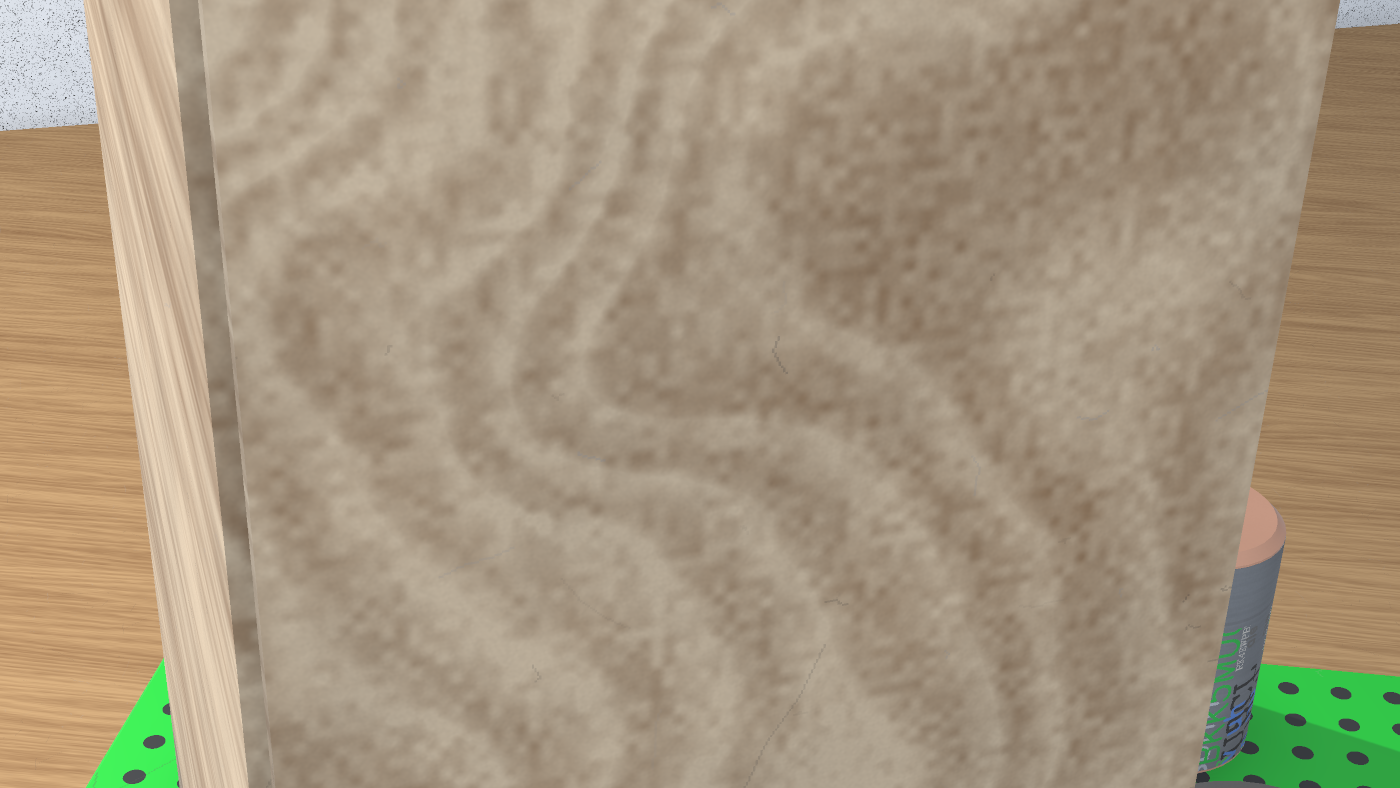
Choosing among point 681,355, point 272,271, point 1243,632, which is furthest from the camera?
point 1243,632

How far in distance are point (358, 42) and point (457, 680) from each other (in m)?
0.102

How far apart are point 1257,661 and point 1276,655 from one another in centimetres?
170.4

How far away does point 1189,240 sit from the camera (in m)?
0.313

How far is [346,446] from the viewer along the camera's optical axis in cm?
28.1

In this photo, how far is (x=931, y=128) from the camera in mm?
288

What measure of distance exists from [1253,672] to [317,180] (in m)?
0.645

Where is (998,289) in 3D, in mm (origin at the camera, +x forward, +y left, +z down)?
(305, -45, -16)

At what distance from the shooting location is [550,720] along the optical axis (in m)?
0.316

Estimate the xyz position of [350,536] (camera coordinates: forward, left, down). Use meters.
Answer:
(0.288, 0.050, 0.020)

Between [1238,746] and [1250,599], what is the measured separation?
0.264 ft

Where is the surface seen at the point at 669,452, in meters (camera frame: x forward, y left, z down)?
(0.300, 0.005, 0.009)

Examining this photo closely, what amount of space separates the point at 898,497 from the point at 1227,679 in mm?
540

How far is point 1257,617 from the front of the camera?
0.809m

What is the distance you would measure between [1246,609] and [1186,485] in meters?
0.490

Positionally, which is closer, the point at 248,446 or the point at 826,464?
the point at 248,446

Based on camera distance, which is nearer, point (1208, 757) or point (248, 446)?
point (248, 446)

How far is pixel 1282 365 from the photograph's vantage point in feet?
10.244

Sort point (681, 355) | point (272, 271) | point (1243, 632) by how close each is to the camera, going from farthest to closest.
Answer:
point (1243, 632)
point (681, 355)
point (272, 271)

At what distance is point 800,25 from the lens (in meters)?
0.274

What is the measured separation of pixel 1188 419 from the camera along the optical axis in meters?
0.330

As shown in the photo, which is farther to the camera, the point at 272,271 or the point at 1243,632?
the point at 1243,632

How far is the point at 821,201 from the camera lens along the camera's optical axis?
0.945 feet
